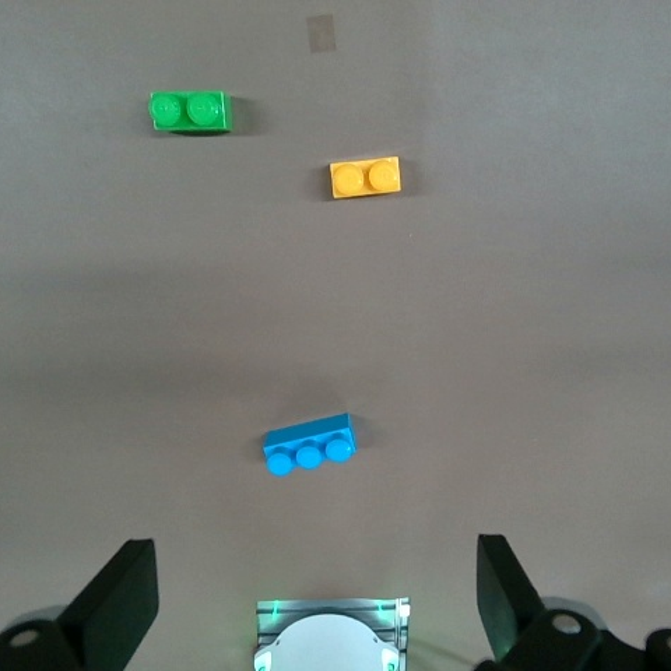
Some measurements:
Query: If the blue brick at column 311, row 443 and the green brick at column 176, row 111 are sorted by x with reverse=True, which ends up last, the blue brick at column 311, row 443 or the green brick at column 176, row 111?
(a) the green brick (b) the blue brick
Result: (a)
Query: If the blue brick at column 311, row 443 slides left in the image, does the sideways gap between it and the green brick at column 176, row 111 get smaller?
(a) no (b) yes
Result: (b)
